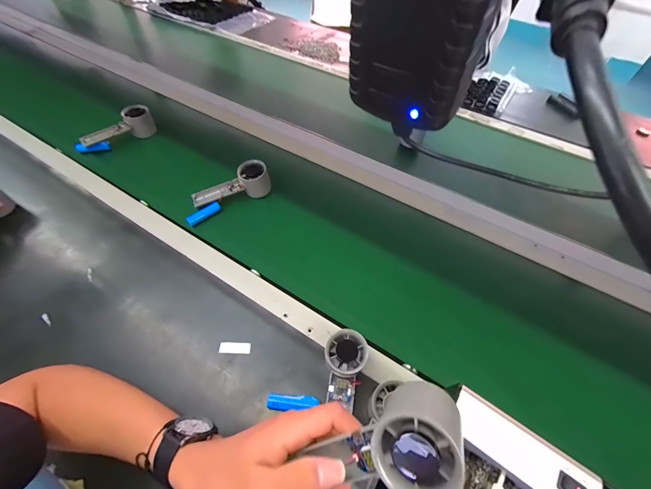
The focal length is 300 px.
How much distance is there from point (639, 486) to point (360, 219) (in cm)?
68.6

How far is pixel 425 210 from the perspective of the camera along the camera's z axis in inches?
24.67

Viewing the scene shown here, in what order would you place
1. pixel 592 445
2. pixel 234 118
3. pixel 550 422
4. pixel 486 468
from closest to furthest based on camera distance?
pixel 486 468 < pixel 592 445 < pixel 550 422 < pixel 234 118

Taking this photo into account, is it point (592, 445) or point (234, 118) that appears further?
point (234, 118)

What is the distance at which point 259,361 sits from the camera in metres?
0.434

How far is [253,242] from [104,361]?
32.9 centimetres

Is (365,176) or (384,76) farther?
(365,176)

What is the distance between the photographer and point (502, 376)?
2.326 ft

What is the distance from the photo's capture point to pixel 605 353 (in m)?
0.571

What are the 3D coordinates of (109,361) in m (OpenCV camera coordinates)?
(-0.328, 0.177, 0.451)

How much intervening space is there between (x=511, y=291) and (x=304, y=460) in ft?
2.183

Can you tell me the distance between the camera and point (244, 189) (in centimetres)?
60.1

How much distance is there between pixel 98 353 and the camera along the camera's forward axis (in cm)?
45.9

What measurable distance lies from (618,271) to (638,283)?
33mm

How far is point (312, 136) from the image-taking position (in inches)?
28.44

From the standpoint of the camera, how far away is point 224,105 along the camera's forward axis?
0.761m

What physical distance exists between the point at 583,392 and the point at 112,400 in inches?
31.33

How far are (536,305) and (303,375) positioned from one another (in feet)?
1.876

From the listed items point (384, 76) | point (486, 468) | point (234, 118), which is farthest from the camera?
point (234, 118)

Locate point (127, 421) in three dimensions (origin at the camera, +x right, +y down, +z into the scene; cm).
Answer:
(-22.3, 19.9, 33.5)

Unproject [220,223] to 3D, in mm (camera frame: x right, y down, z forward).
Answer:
(-214, -43, 603)

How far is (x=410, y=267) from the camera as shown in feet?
2.655

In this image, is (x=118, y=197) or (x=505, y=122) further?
(x=505, y=122)
